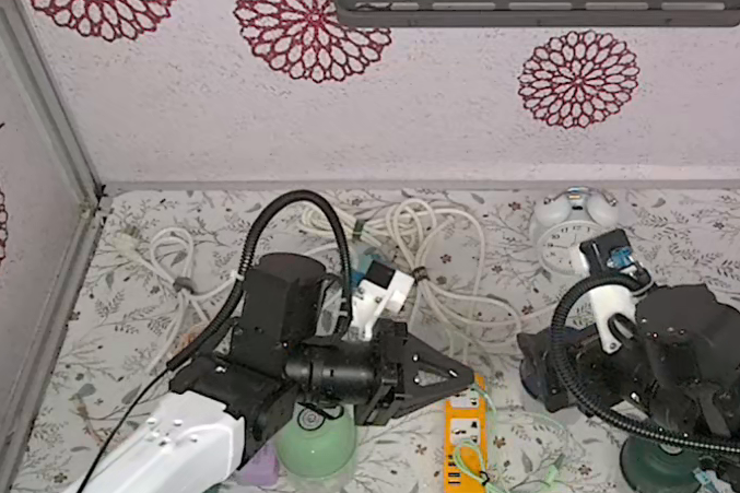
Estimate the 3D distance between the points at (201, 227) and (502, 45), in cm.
50.4
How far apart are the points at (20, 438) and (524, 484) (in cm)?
61.5
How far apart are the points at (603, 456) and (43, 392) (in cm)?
70.2
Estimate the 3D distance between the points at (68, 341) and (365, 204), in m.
0.449
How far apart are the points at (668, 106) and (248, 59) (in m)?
0.600
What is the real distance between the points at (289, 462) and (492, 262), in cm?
41.6
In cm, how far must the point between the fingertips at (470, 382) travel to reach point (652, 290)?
21.5
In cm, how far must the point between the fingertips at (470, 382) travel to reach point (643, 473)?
23.1
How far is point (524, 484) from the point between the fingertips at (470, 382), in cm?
23.9
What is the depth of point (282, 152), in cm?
124.1
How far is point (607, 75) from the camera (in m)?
1.148
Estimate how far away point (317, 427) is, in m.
0.861
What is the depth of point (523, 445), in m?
0.968
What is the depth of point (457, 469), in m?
0.904
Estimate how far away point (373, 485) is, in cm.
94.0
